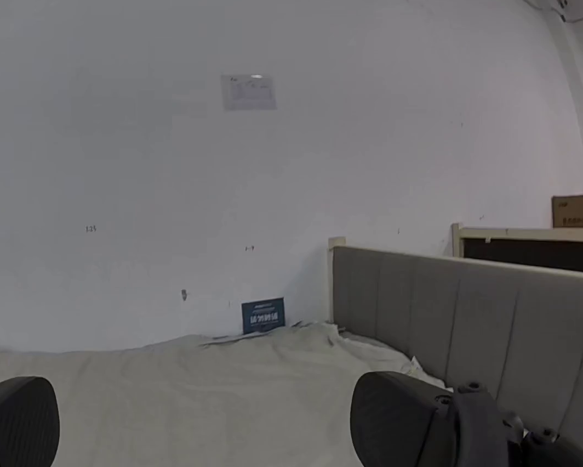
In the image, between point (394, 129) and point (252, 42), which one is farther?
point (394, 129)

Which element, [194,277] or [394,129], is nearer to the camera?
[194,277]

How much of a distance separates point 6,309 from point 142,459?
95.2cm

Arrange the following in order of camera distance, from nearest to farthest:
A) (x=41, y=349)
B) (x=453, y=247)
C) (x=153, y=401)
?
1. (x=153, y=401)
2. (x=41, y=349)
3. (x=453, y=247)

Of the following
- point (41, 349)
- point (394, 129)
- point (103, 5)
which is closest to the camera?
point (41, 349)

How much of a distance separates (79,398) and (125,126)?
964 mm

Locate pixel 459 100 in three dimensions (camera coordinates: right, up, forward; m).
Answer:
(1.083, 0.780, 1.675)

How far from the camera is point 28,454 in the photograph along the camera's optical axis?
51 millimetres

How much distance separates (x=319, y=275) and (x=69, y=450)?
109.2 centimetres

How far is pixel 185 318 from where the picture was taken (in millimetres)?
1119

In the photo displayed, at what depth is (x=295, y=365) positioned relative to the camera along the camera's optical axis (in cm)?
84.7

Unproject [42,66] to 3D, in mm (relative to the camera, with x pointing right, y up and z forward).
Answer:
(-986, 720, 874)

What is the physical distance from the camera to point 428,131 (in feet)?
5.118

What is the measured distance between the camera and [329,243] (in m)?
1.272

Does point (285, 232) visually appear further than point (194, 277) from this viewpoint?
Yes

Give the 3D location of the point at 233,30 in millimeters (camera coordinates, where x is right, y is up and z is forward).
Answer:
(-204, 893, 1171)

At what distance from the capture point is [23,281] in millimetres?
874

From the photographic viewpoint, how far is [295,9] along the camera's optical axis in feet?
4.194

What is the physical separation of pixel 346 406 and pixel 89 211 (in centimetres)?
105.5

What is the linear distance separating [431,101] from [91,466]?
2.019 metres

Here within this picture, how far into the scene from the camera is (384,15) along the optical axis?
148.2 cm

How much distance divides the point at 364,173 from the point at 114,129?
1.080 m

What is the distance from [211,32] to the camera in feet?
3.728
